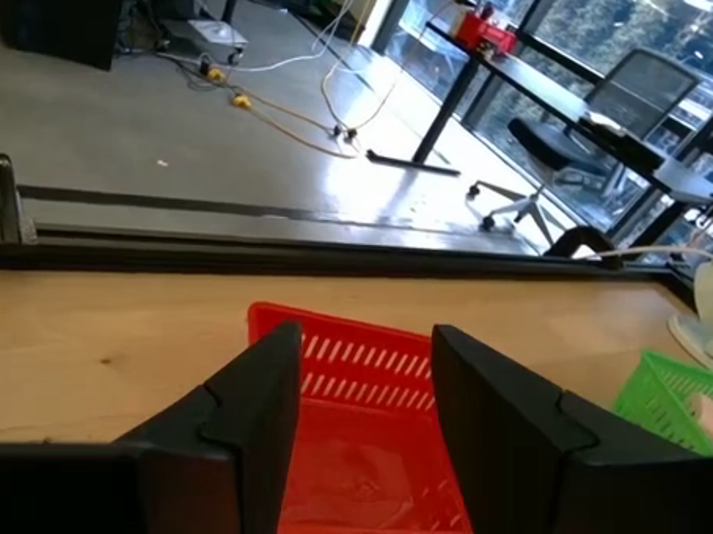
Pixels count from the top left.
Prompt: Which direction, left or right, aligns the end effector with the red basket located at (369,471)? Answer in a sentence.
Response: With the gripper as reference, the red basket located at (369,471) sits to the right.

Prompt: Which direction, left or right, aligns the end effector with the green basket located at (646,399)? Answer in a sentence.
Response: With the gripper as reference, the green basket located at (646,399) sits to the right.

Prompt: Which vertical adjustment, up or down in the camera picture, aims the jaws straight at the green basket located at (646,399)? Answer in a sentence.
Response: To aim directly at the green basket located at (646,399), the end effector must shift, in its own camera frame, down.

Prompt: how far up or down should you move the gripper, in its own frame, to line up on the red basket located at (369,471)? Answer in a sentence.
Response: In the gripper frame, the vertical correction needed to align with the red basket located at (369,471) is 14.8 cm down.

Prompt: What's the approach-axis offset to the green basket located at (646,399) from the fingertips? Answer in a sentence.
Response: The axial distance from the jaws to the green basket located at (646,399) is 22.3 cm.

